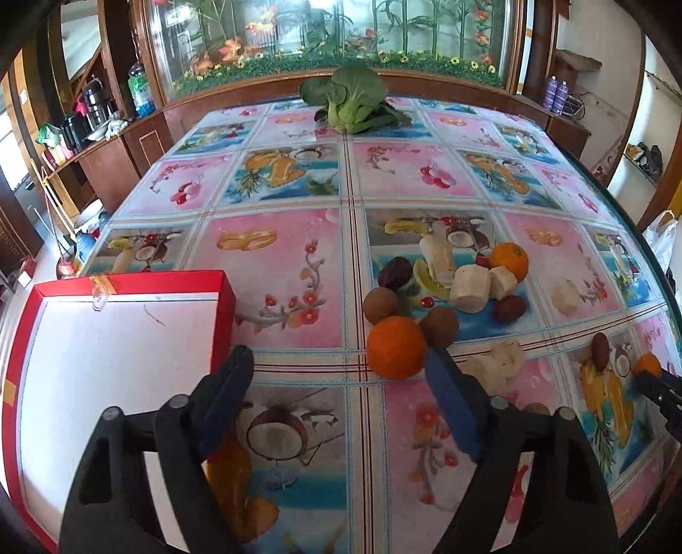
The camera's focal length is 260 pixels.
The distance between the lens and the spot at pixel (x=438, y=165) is 27.2 centimetres.
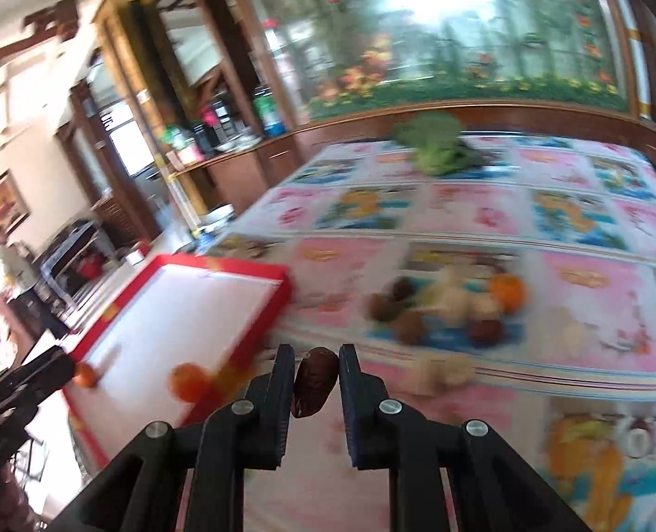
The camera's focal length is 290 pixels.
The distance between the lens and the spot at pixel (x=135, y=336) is 29.0 centimetres.
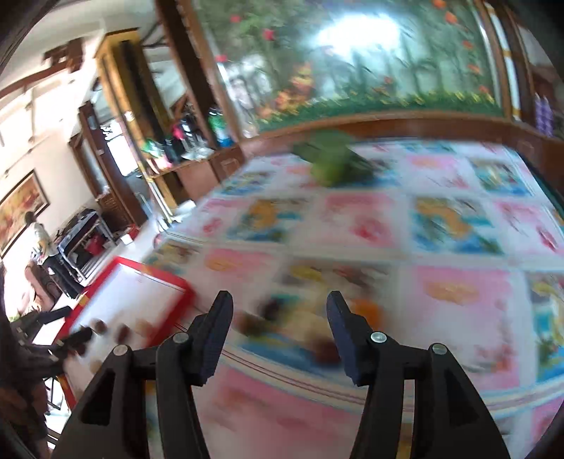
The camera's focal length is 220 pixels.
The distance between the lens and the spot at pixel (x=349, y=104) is 99.7 centimetres.
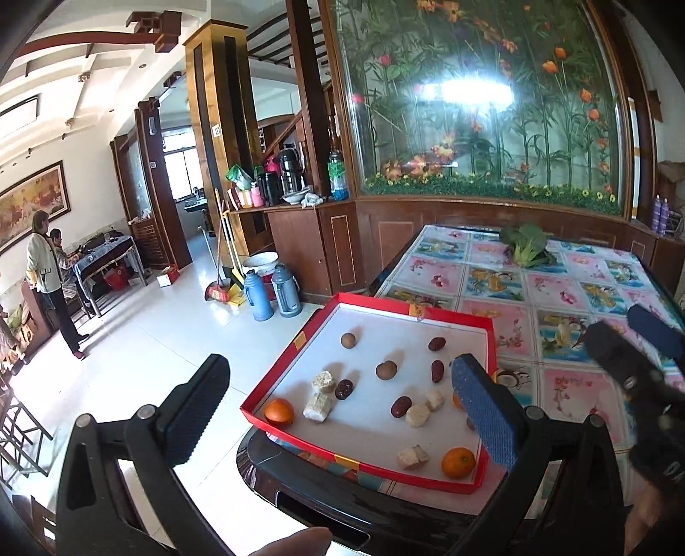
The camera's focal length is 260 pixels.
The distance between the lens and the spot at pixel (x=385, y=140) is 136.4 centimetres.
